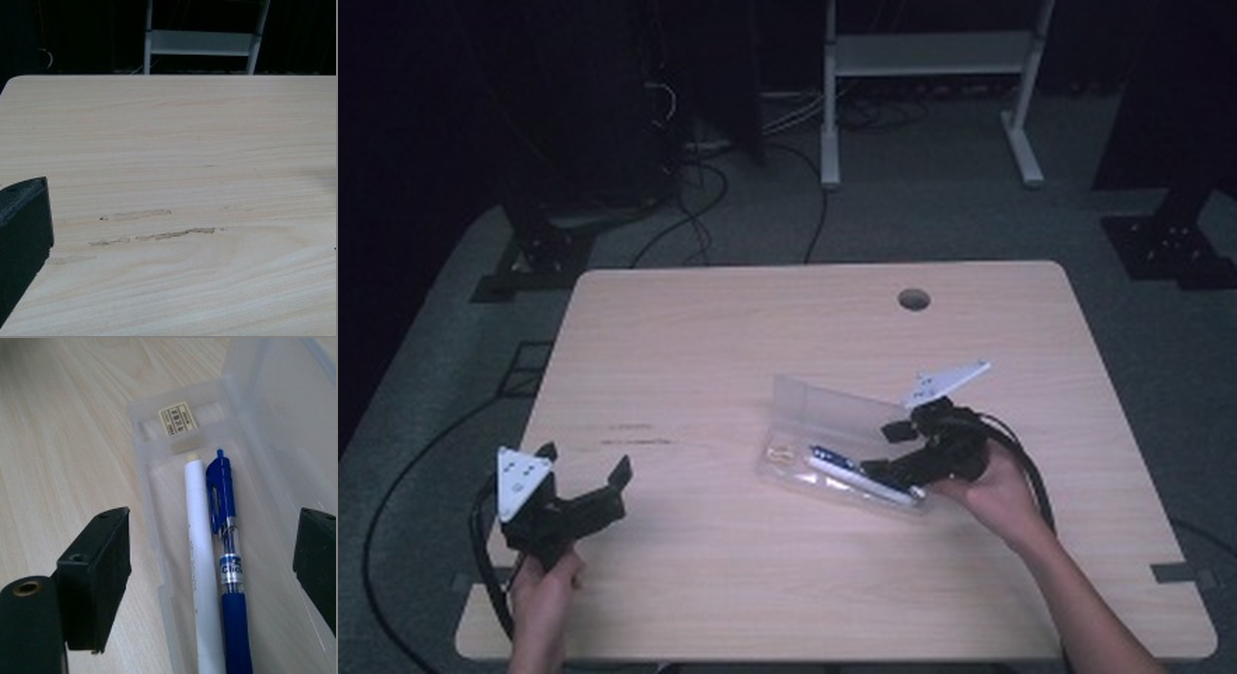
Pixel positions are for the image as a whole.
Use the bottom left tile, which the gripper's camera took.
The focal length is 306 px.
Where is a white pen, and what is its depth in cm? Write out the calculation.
Pixel: (199, 547)
Edges: (192, 567), (214, 565)
Span in pixels = sqrt((214 - 192)**2 + (567 - 565)**2) = 22 px
Physical span ~ 1.2 cm
Depth = focal length * physical span / span in pixels = 306 * 1.2 / 22 = 16.7 cm
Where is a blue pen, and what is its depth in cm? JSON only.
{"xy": [226, 540], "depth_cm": 16.8}
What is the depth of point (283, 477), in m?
0.172
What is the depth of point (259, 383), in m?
0.173
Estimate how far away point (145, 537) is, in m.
0.188
